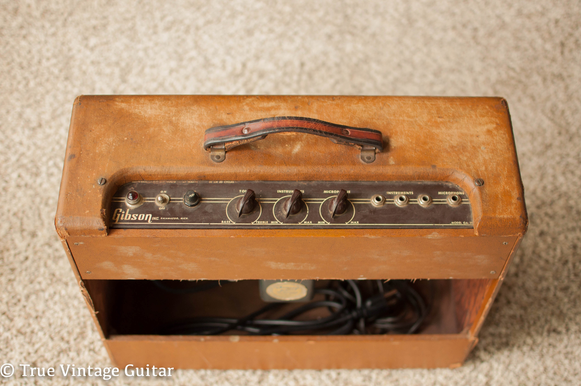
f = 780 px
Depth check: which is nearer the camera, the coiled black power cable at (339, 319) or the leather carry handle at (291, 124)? In this photo, of the coiled black power cable at (339, 319) and the leather carry handle at (291, 124), the one closer to the camera is the leather carry handle.
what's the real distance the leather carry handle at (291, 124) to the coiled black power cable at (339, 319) A string stretched from the leather carry handle at (291, 124) to the coiled black power cable at (339, 319) would measure 37.6 cm.
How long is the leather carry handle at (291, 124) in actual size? In real life, the leather carry handle at (291, 124) is about 18.9 cm long.
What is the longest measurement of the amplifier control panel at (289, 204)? In real life, the amplifier control panel at (289, 204) is about 38.9 cm long.
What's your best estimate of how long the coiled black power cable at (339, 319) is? The length of the coiled black power cable at (339, 319) is about 37.3 cm.
